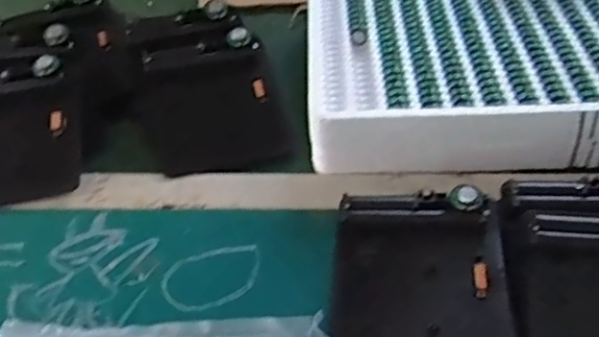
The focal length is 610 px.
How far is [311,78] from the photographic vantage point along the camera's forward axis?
0.50 metres

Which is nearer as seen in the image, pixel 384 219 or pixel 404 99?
pixel 384 219

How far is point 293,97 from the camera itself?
0.54 m

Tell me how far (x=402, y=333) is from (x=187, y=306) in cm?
14.6

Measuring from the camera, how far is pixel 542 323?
0.37 metres

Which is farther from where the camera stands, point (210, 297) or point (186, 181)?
point (186, 181)

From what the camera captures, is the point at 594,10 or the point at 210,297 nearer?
the point at 210,297

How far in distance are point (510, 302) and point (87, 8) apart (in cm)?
48.1

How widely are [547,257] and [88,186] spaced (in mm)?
353

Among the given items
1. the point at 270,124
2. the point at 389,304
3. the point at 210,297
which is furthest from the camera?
the point at 270,124

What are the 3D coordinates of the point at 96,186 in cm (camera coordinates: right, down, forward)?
(-16.3, 1.5, 50.2)

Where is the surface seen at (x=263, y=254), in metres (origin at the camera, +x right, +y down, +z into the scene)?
(-0.025, 0.061, 0.427)

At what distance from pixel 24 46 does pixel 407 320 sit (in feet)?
1.36

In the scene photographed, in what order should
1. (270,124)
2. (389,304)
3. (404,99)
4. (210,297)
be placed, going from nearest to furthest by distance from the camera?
(389,304), (210,297), (404,99), (270,124)

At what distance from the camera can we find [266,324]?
14.67 inches

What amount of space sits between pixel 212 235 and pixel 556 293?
0.24m

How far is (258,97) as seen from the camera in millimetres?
542

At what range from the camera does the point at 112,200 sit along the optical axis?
1.615 ft

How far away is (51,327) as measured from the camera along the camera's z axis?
1.285ft

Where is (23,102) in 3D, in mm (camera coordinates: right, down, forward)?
(-232, -56, 528)

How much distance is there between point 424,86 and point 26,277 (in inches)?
13.07

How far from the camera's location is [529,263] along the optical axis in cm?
38.5

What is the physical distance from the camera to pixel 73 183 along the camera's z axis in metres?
0.50
